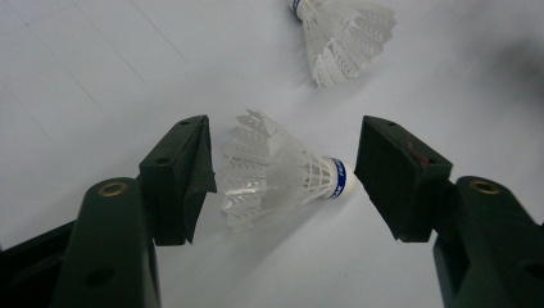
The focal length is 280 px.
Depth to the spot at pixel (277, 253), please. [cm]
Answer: about 16.7 centimetres
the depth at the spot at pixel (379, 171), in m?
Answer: about 0.097 metres
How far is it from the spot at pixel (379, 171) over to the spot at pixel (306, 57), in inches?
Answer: about 5.6 inches
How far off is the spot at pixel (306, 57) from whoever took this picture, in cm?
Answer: about 21.4 centimetres
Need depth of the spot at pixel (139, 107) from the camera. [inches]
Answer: about 6.7 inches
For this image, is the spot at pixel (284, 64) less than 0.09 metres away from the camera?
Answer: no
